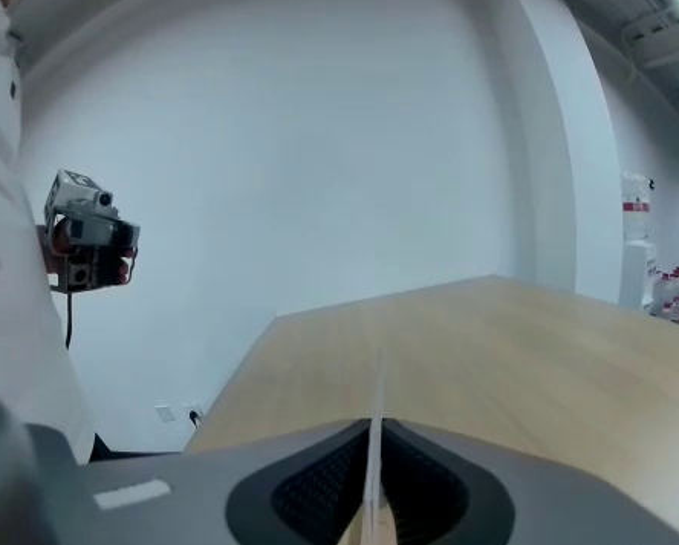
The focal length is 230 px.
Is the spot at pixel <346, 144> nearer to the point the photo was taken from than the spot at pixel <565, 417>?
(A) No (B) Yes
A

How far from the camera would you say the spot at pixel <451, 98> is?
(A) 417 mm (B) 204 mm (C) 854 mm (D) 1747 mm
C

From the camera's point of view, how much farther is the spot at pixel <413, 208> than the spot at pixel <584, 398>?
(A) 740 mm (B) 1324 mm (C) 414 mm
A

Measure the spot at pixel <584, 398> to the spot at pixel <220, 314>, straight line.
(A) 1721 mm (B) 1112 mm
B

